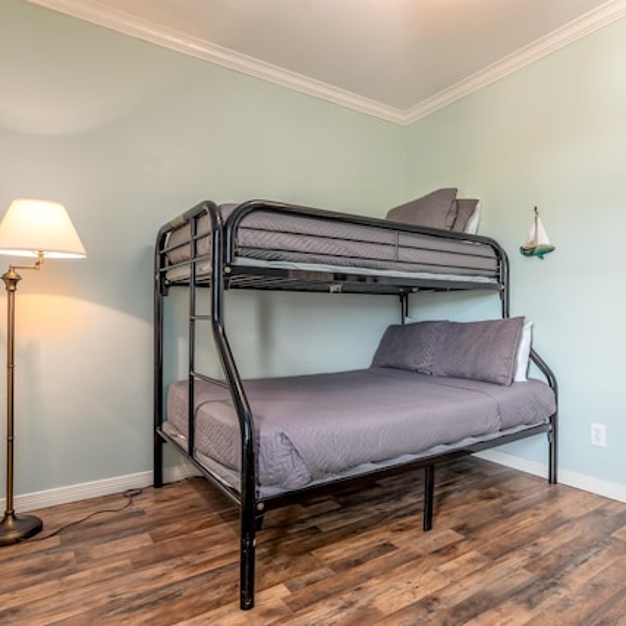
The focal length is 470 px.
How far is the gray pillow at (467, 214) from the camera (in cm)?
279.3
